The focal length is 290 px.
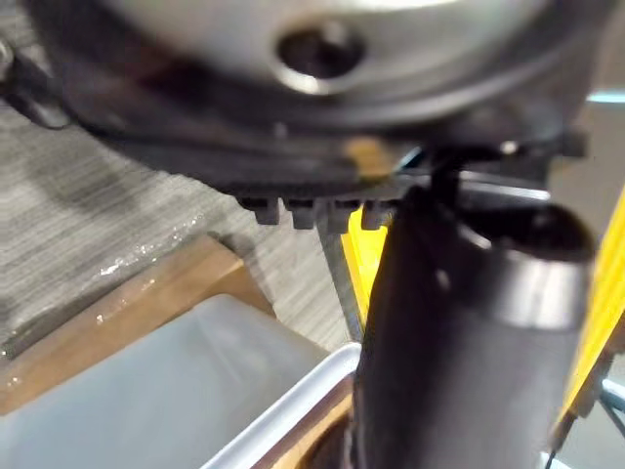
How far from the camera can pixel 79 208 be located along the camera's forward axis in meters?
0.552

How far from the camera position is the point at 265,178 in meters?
0.063

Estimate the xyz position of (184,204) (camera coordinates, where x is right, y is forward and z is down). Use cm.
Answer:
(-33.3, 68.7, -10.9)

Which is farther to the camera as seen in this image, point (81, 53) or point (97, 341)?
point (97, 341)

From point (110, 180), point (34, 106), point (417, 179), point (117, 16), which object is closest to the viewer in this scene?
point (117, 16)

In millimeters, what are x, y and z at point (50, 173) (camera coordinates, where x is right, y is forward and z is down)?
(-481, 505, -136)

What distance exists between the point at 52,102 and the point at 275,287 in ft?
2.372

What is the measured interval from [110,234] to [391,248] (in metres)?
0.711

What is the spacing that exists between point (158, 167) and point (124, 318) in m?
0.615

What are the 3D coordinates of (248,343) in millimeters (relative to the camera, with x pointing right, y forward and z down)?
(-114, 430, 136)

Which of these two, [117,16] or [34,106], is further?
[34,106]

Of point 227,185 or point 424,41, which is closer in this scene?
point 424,41

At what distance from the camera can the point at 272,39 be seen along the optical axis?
41mm

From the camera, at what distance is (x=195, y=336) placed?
474 millimetres

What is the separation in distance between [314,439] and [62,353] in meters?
0.499

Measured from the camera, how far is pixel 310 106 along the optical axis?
0.046 meters

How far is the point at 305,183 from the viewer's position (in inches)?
2.60

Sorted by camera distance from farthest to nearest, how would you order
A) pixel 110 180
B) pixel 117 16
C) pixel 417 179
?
pixel 110 180 → pixel 417 179 → pixel 117 16

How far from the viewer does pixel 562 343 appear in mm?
48

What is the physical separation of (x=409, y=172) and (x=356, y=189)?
16mm

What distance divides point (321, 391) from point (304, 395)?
0.071 feet

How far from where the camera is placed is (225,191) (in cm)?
7.5

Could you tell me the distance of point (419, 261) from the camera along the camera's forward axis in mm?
55
